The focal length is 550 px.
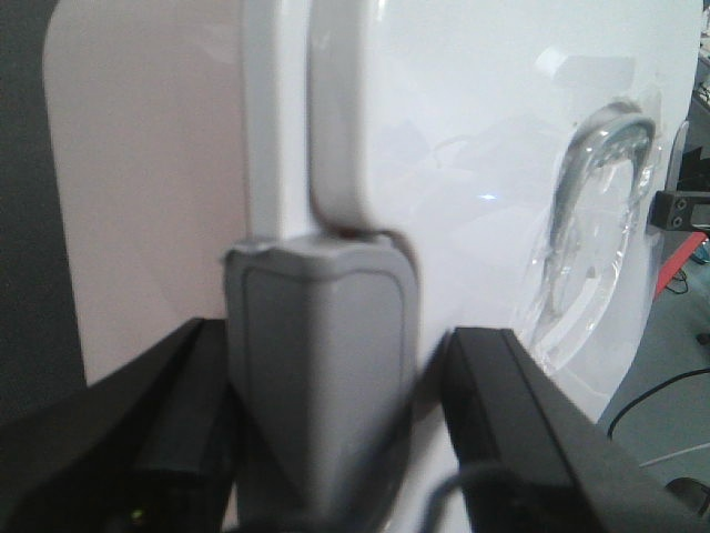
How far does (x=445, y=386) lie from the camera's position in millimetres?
109

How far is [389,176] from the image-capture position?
0.090 meters

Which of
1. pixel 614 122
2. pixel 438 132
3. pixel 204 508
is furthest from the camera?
pixel 614 122

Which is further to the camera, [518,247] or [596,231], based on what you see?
[596,231]

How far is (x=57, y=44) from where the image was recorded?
12.0 cm

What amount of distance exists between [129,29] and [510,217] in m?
0.097

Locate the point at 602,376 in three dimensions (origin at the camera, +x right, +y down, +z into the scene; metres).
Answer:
(0.157, 0.082, 0.328)

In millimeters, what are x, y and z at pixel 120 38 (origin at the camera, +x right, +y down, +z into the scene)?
(-41, -38, 103)

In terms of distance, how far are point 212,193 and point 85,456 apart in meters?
0.047

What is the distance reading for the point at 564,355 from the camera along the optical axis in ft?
0.836

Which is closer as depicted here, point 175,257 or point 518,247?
point 175,257

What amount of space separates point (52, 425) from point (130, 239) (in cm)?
5.5

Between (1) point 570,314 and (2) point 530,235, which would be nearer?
(2) point 530,235

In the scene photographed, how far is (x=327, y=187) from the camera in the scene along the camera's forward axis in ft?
0.284

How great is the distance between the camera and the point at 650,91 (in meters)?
0.221

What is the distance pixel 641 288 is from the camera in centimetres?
33.4

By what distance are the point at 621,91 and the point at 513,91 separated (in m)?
0.088

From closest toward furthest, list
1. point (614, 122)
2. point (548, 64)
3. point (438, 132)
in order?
point (438, 132) < point (548, 64) < point (614, 122)

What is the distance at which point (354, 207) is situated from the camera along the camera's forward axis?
87 millimetres

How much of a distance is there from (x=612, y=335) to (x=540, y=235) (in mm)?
188

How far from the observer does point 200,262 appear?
0.108m

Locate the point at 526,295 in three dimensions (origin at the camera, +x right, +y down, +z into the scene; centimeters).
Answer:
(5.6, 1.7, 16.5)

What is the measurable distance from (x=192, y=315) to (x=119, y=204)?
2.9cm
